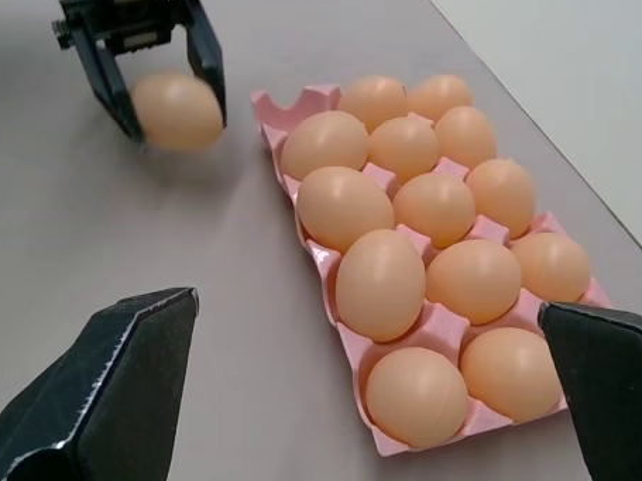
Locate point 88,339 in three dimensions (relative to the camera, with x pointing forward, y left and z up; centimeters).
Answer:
(7.2, 3.0, -1.3)

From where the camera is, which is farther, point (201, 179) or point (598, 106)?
point (598, 106)

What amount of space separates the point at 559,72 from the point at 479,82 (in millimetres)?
87

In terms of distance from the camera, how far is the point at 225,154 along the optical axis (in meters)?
0.34

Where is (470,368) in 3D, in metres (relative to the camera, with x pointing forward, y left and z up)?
(0.231, -0.063, -0.054)

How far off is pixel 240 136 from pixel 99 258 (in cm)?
12.3

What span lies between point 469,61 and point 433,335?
30.4 centimetres

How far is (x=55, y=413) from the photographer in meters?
0.06

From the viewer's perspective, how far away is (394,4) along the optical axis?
518 millimetres

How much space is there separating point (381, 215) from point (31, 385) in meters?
0.21

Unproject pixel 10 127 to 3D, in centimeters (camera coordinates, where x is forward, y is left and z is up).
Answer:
(32.6, 17.8, 6.4)

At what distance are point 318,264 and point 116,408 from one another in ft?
0.63

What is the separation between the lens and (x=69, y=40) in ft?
1.01

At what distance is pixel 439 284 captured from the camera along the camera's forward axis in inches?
9.96

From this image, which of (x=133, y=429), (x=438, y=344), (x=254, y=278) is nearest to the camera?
(x=133, y=429)

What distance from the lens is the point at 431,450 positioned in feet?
0.76

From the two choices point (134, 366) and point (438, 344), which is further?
point (438, 344)

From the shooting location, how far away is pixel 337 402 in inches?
9.49

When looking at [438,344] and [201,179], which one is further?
[201,179]

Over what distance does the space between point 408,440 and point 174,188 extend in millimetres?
187

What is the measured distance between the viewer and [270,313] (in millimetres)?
269

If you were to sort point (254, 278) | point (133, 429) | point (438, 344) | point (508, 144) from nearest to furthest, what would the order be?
1. point (133, 429)
2. point (438, 344)
3. point (254, 278)
4. point (508, 144)

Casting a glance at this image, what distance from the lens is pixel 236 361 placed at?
247mm
